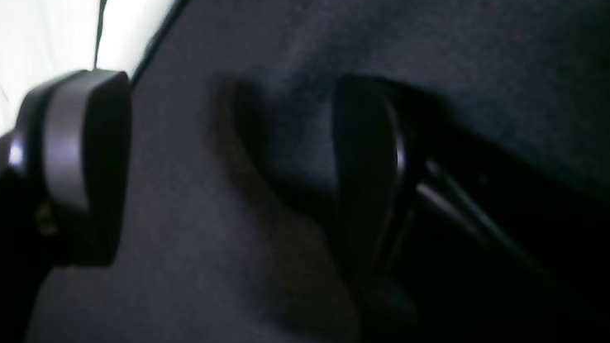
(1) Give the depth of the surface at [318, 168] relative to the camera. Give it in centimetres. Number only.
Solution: 12.5
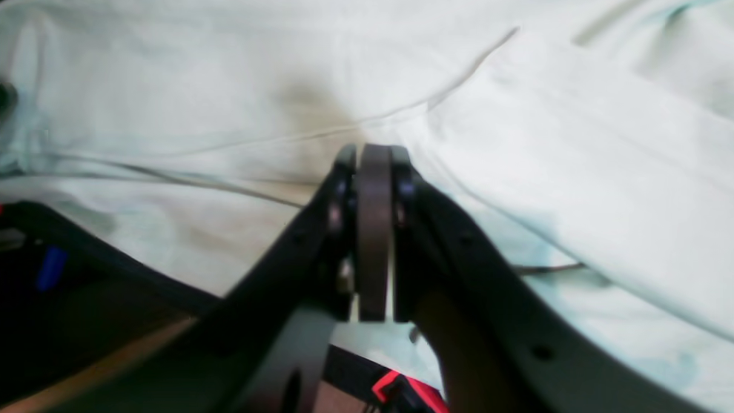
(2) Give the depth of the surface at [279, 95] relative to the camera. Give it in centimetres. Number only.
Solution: 23.7
